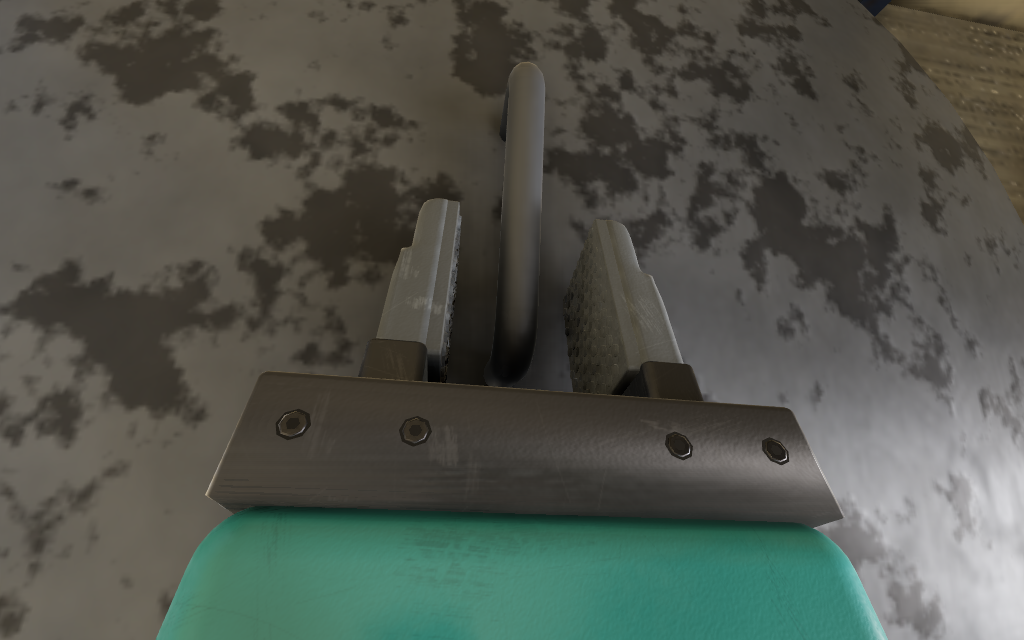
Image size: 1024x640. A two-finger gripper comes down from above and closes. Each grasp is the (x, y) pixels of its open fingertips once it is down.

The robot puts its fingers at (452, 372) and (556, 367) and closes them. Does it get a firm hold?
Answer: No

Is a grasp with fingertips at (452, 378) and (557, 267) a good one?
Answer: No

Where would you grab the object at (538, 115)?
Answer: [[463, 236], [559, 245]]

